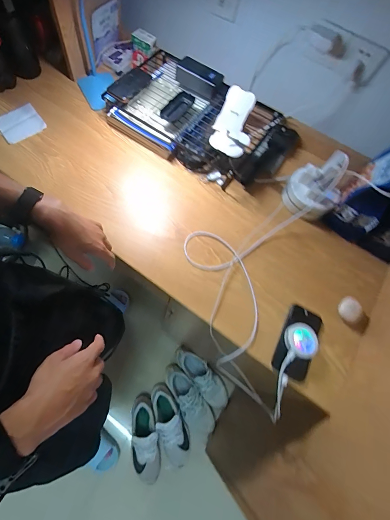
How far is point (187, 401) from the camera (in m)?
1.060
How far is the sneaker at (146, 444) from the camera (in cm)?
103.9
